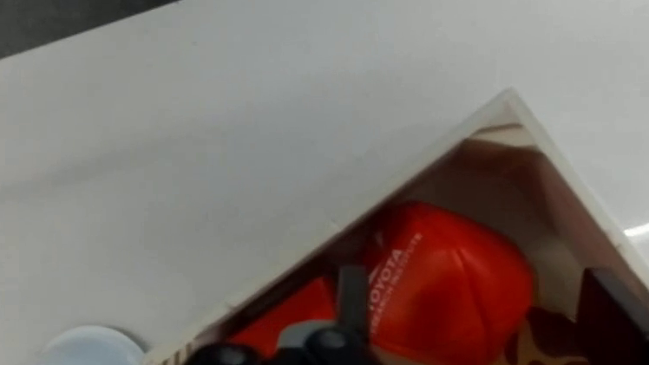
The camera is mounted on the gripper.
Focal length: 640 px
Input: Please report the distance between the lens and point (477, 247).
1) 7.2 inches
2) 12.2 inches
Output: 1)
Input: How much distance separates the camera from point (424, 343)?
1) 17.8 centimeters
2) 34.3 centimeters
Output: 1)
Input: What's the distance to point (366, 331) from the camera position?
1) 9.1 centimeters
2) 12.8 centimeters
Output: 2)
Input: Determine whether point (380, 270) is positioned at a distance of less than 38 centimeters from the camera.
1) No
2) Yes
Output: 2)
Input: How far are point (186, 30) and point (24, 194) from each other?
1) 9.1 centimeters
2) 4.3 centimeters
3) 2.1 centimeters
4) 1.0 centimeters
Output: 1)
